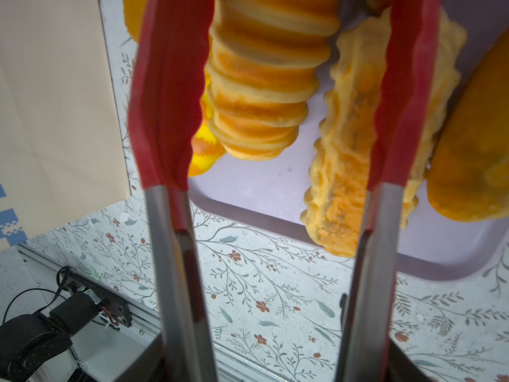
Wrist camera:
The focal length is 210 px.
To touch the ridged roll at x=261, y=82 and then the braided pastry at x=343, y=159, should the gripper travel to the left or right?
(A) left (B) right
(B)
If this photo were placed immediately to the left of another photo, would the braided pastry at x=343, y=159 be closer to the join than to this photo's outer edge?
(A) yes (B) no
(A)
